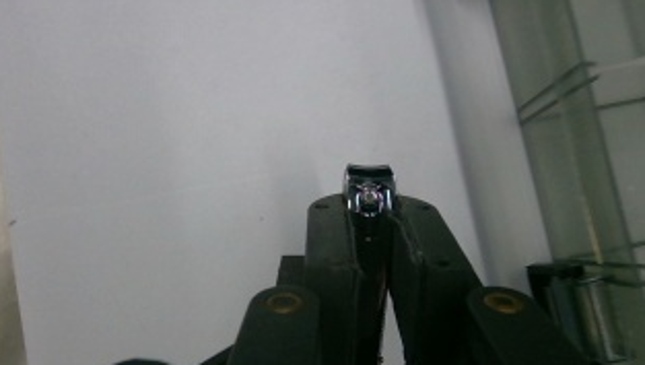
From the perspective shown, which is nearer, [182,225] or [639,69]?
[639,69]

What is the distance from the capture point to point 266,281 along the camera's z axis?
13.9 cm

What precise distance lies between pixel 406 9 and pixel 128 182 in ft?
0.35

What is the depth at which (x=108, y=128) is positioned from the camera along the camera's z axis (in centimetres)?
14.7

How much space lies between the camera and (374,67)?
14.9cm

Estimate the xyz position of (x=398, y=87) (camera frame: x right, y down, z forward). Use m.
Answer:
(0.025, -0.031, 0.148)

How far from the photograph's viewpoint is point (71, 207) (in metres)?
0.14

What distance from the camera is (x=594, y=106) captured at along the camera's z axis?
0.341 ft

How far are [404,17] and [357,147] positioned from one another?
47mm

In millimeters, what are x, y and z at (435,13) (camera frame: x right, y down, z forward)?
(38, -56, 151)

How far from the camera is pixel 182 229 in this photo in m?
0.14

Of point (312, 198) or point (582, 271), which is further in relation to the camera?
point (312, 198)

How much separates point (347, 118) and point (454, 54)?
4.2 centimetres

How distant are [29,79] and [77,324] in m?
0.08

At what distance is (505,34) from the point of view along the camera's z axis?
144 millimetres

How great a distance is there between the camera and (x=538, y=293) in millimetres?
130

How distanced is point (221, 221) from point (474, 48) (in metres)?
0.10

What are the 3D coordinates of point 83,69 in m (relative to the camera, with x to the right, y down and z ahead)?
(-0.079, -0.037, 0.150)

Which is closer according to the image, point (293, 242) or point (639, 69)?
point (639, 69)

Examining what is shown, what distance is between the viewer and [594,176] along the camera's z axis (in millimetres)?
105
